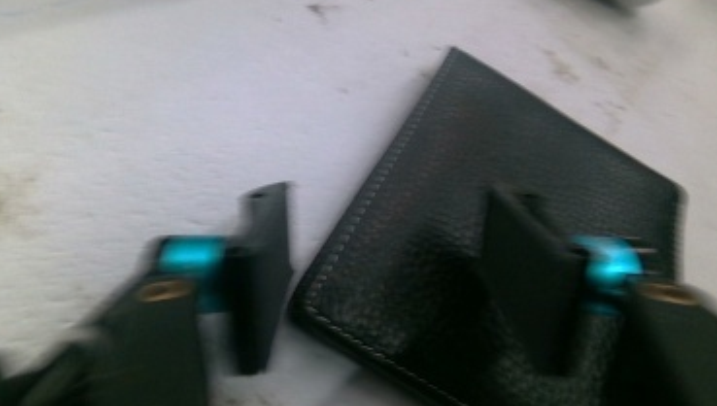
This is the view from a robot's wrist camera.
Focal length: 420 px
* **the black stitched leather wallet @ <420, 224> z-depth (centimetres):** 10.9
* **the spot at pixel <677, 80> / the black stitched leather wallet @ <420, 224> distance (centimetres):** 20.9
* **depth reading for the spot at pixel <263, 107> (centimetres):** 13.4
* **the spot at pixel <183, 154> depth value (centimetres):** 11.6
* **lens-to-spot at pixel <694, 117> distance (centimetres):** 21.5
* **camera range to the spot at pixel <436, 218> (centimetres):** 11.3
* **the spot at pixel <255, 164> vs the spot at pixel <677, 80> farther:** spot at pixel <677, 80>
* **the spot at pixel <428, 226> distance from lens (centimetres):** 11.0
